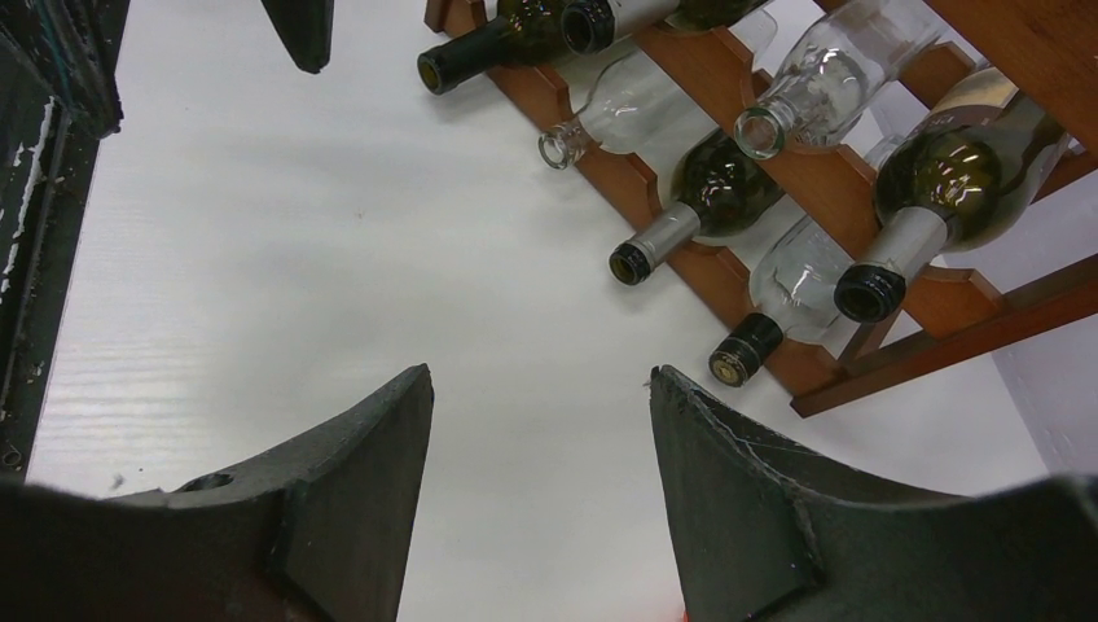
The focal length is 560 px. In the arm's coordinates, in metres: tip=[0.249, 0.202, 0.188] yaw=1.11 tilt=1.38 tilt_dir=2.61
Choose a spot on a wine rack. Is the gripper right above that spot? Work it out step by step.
Wine rack: pixel (1031, 35)
Where the gripper would land: (423, 489)
Gap right in the picture ~ 0.182 m
Gap up in the picture ~ 0.145 m
Picture right, in the arm's axes = (cos(yaw), sin(yaw)) = (cos(1.11), sin(1.11)) = (0.445, 0.896)
Picture up, in the arm's axes = (-sin(yaw), cos(yaw)) = (-0.896, 0.445)
Move = gap right * picture right + gap up * picture up = 0.182 * (0.445, 0.896) + 0.145 * (-0.896, 0.445) = (-0.049, 0.228) m
Target = tip + move = (0.249, 0.202) + (-0.049, 0.228) = (0.200, 0.430) m
Length of the move = sqrt((-0.049)**2 + 0.228**2) = 0.233 m
Lined up (within 0.02 m)? 0.233 >= 0.02, so no
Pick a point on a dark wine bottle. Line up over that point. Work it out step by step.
Dark wine bottle: pixel (519, 39)
Where the gripper would land: (423, 489)
Gap right in the picture ~ 0.031 m
Gap up in the picture ~ 0.316 m
Picture right, in the arm's axes = (cos(yaw), sin(yaw)) = (cos(1.11), sin(1.11)) = (0.445, 0.896)
Picture up, in the arm's axes = (-sin(yaw), cos(yaw)) = (-0.896, 0.445)
Move = gap right * picture right + gap up * picture up = 0.031 * (0.445, 0.896) + 0.316 * (-0.896, 0.445) = (-0.269, 0.168) m
Target = tip + move = (0.249, 0.202) + (-0.269, 0.168) = (-0.020, 0.370) m
Length of the move = sqrt((-0.269)**2 + 0.168**2) = 0.317 m
Lined up already (within 0.02 m)? 0.317 >= 0.02, so no
